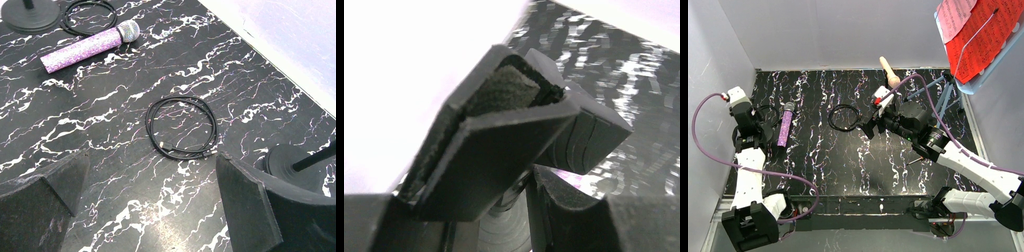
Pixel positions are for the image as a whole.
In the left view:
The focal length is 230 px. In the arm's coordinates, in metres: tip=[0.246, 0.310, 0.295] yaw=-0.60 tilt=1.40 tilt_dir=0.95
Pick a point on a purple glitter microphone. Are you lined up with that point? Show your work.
Purple glitter microphone: pixel (89, 45)
Where the gripper would land if lowered straight down: (141, 219)
Error right in the image ≈ -0.131 m
Error up in the image ≈ 0.359 m
Image right, in the arm's axes = (cos(yaw), sin(yaw)) = (cos(-0.60), sin(-0.60)) = (0.825, -0.565)
Image up, in the arm's axes = (-sin(yaw), cos(yaw)) = (0.565, 0.825)
Move = error right · image right + error up · image up = -0.131 · (0.825, -0.565) + 0.359 · (0.565, 0.825) = (0.095, 0.370) m
Target = tip + move = (0.246, 0.310) + (0.095, 0.370) = (0.341, 0.680) m
Length of the move = √(0.095² + 0.370²) = 0.382 m
Lined up (within 0.02 m)? 0.382 ≥ 0.02, so no
